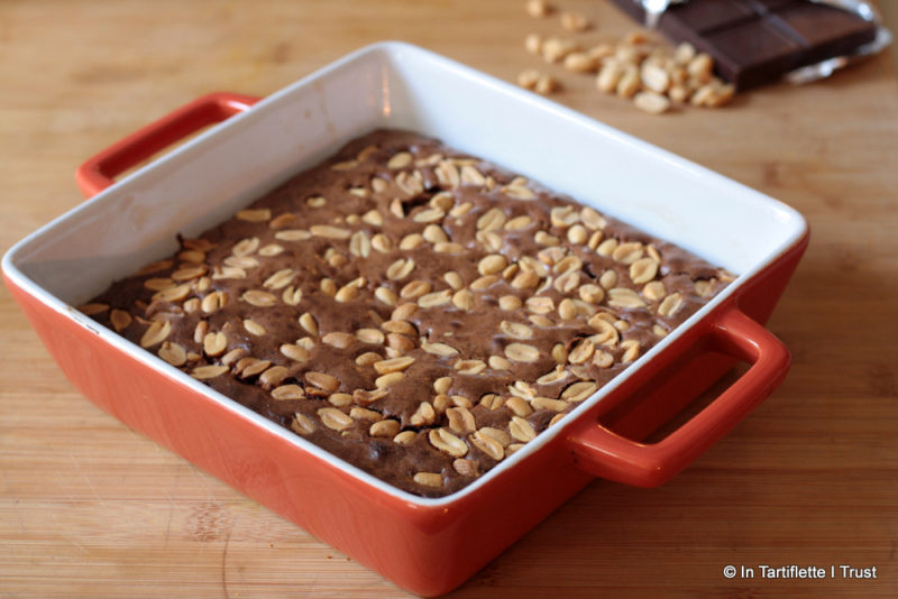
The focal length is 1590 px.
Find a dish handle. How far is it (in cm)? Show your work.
Pixel: (697, 429)
Edges: (596, 476), (780, 343)
Span in the image = √((780 - 596)² + (476 - 343)²) = 227 px
Real span ≈ 7.8 cm
Distance = focal length · real span / span in the image = 1590 · 7.8 / 227 = 54.6 cm
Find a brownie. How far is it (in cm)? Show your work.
Pixel: (410, 310)
Edges: (82, 310), (729, 278)
Span in the image = √((729 - 82)² + (310 - 278)²) = 648 px
Real span ≈ 26.1 cm
Distance = focal length · real span / span in the image = 1590 · 26.1 / 648 = 64.0 cm
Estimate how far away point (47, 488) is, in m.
0.617
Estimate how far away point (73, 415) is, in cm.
64.5
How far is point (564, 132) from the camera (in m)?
0.692
